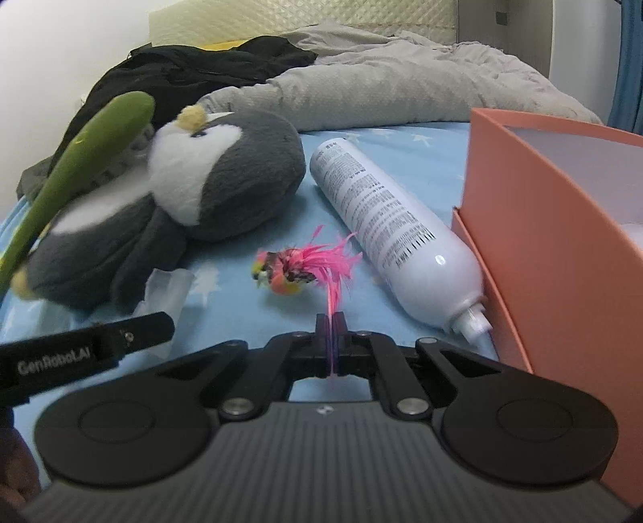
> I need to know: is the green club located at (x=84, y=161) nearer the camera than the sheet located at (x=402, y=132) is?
Yes.
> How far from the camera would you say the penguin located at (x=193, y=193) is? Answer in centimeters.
About 20.7 cm.
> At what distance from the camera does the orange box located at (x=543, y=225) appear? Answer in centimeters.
About 11.3 cm.
